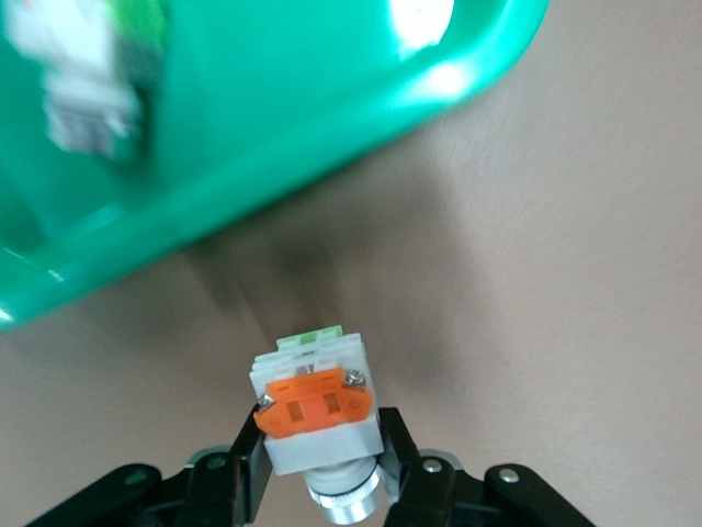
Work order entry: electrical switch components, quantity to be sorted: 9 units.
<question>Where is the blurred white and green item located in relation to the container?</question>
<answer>Inside the container.</answer>
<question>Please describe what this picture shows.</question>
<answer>A black gripper holds a white component with an orange part and a silver end above a plain beige-grey surface, near a shiny green container with a blurred, pale item inside.</answer>
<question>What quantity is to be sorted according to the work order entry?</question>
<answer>9 units.</answer>
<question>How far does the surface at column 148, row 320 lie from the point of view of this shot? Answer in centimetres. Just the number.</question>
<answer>19.5</answer>
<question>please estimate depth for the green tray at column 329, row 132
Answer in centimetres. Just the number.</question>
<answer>13.9</answer>
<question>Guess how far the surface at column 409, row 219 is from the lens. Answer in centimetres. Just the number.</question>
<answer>17.2</answer>
